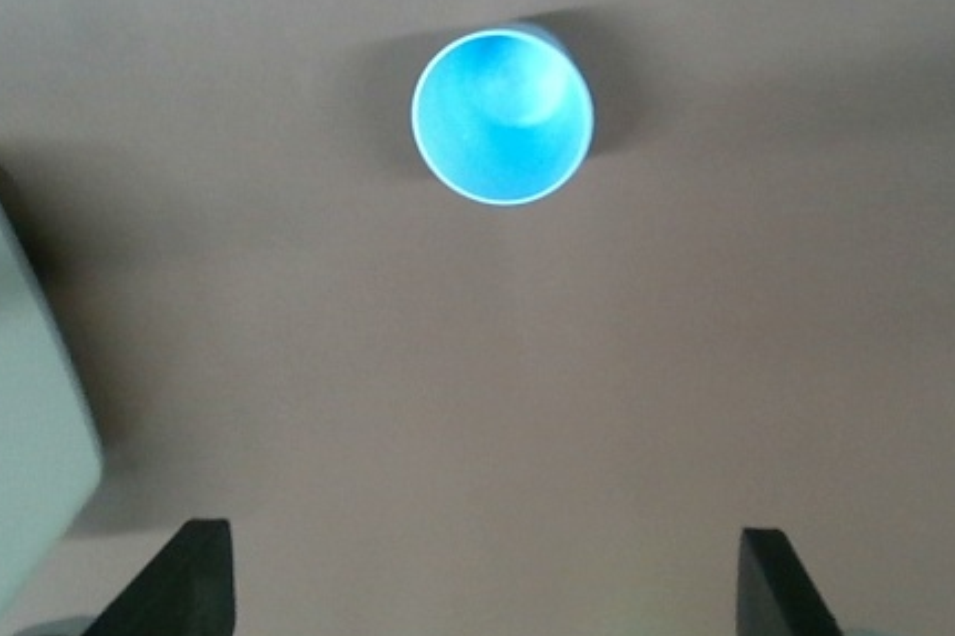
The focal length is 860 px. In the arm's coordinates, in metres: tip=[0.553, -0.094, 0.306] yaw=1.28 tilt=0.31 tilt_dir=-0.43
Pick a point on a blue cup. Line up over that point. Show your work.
Blue cup: at (501, 105)
Spot straight below the gripper: (540, 176)
Gap right in the picture ≈ -0.022 m
Gap up in the picture ≈ 0.018 m
Picture right, in the arm's axes = (cos(yaw), sin(yaw)) = (cos(1.28), sin(1.28)) = (0.287, 0.958)
Picture up, in the arm's axes = (-sin(yaw), cos(yaw)) = (-0.958, 0.287)
Move = gap right × picture right + gap up × picture up = -0.022 × (0.287, 0.958) + 0.018 × (-0.958, 0.287) = (-0.024, -0.016) m
Goal = tip + move = (0.553, -0.094) + (-0.024, -0.016) = (0.529, -0.110) m
Length of the move = √((-0.024)² + (-0.016)²) = 0.029 m
Lined up before moving (within 0.02 m)? 0.029 ≥ 0.02, so no
